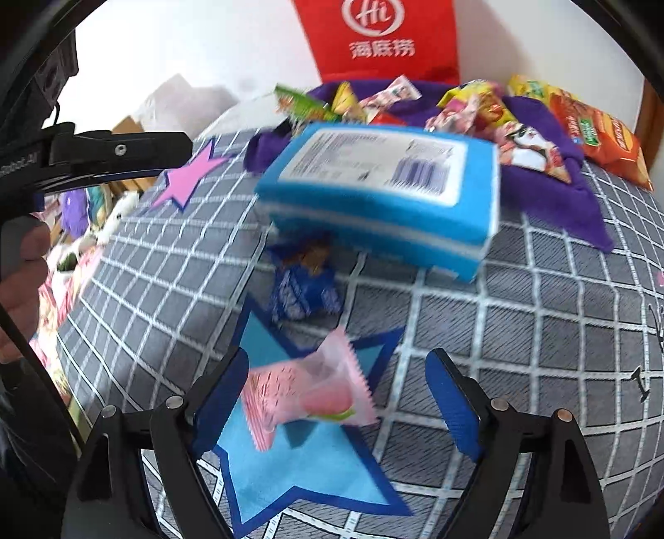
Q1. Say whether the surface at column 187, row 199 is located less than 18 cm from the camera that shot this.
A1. No

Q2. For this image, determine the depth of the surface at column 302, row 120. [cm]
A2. Around 20.0 cm

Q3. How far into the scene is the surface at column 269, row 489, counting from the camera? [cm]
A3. Around 10.9 cm

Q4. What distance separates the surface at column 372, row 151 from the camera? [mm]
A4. Around 147 mm

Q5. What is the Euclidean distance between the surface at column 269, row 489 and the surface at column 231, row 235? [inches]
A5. Around 8.2 in

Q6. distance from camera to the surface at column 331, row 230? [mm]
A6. Around 169 mm

